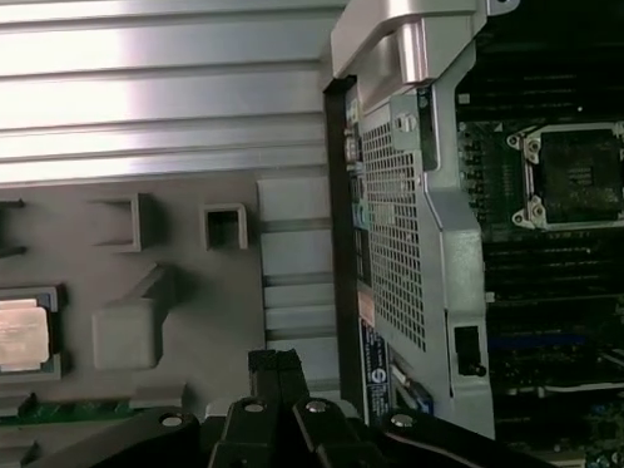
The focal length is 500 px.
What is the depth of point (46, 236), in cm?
35.9
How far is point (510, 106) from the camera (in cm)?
35.2
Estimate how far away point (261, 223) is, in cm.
36.9
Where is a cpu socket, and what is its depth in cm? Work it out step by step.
Location: (582, 178)
Edge pixels: (573, 124), (580, 229)
Size in pixels = √((580 - 573)² + (229 - 124)²) = 105 px
Actual size ≈ 7.5 cm
Depth = focal length × actual size / size in pixels = 500 × 7.5 / 105 = 35.7 cm
